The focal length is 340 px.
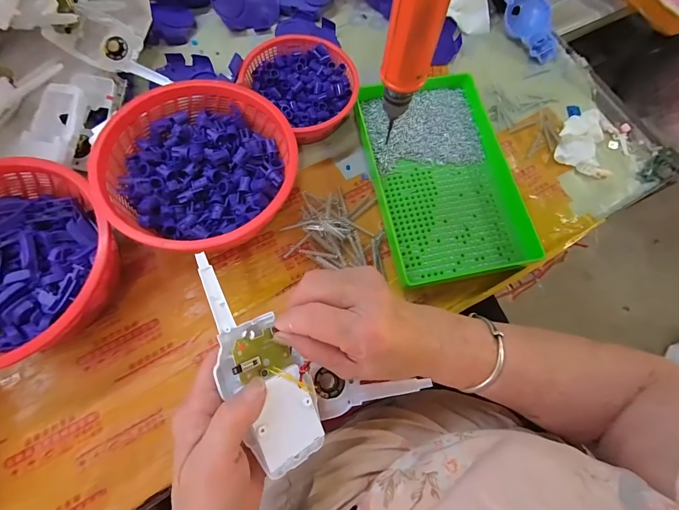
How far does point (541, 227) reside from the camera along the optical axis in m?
0.406

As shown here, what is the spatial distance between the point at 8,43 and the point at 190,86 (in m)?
0.273

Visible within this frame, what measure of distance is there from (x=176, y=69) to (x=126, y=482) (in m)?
0.457

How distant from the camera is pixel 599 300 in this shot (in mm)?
1074

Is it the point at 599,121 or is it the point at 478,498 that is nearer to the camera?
the point at 478,498

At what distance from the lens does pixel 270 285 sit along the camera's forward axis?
36.2 centimetres

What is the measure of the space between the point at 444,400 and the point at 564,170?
31.0 cm

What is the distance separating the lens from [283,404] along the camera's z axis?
24.9 centimetres

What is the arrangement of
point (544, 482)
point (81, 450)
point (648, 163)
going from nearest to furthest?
1. point (544, 482)
2. point (81, 450)
3. point (648, 163)

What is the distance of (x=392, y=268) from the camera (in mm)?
373

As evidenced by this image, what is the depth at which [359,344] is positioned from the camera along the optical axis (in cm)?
21.6

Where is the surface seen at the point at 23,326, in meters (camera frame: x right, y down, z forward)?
(-0.278, 0.063, 0.302)

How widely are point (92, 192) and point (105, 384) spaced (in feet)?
0.585

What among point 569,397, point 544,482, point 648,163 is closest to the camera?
point 544,482

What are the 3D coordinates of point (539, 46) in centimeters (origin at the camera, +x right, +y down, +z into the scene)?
(27.2, -28.2, 46.5)

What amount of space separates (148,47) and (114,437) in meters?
0.454

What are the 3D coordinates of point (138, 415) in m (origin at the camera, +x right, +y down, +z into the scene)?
(-0.186, 0.149, 0.318)

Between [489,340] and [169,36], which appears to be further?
[169,36]

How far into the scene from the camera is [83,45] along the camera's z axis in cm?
41.9

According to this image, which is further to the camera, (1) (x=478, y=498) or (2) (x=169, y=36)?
(2) (x=169, y=36)

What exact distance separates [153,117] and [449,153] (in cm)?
32.5

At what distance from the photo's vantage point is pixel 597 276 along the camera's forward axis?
3.601ft

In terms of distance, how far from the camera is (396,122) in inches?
16.11
